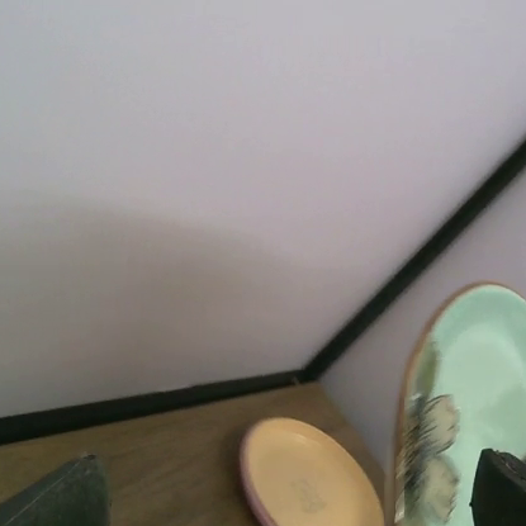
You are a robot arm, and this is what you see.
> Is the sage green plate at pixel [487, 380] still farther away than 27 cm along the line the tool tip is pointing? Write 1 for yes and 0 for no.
0
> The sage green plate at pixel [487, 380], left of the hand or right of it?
Right.
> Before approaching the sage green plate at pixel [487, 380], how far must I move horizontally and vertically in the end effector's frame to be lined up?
Right by 10.7 cm, down by 7.9 cm.
